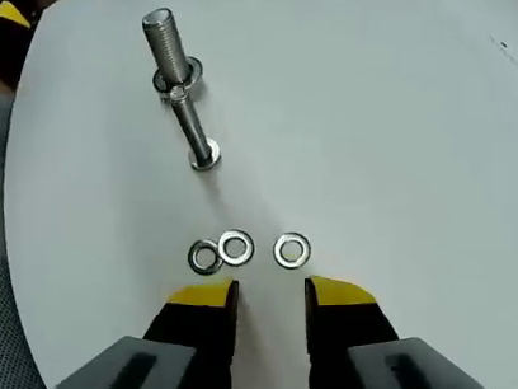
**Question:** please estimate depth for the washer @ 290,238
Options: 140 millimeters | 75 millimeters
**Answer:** 140 millimeters

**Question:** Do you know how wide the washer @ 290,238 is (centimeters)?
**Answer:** 2.0 centimeters

